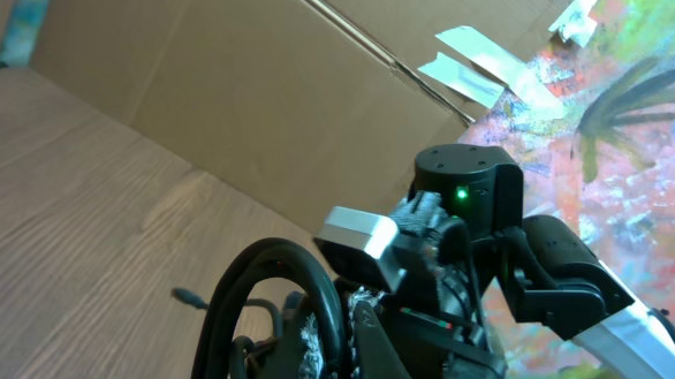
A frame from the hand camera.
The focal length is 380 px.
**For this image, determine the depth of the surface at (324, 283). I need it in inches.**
3.5 inches.

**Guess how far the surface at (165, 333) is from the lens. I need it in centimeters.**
51.5 centimeters.

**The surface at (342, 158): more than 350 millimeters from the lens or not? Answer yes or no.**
Yes.

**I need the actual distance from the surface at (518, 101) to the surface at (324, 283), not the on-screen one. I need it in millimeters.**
824 millimeters.

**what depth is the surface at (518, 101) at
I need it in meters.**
0.786 meters.

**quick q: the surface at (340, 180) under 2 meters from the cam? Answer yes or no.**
Yes.

